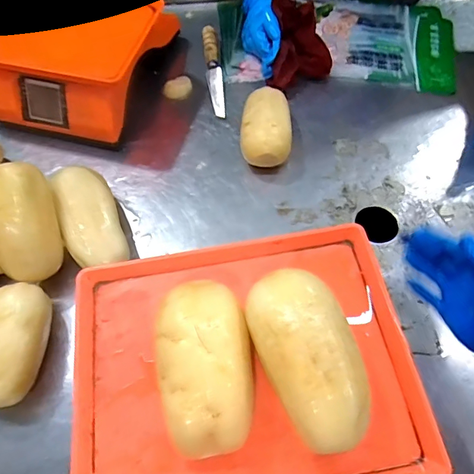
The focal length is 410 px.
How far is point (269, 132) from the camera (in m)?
0.602
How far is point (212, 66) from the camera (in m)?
0.717
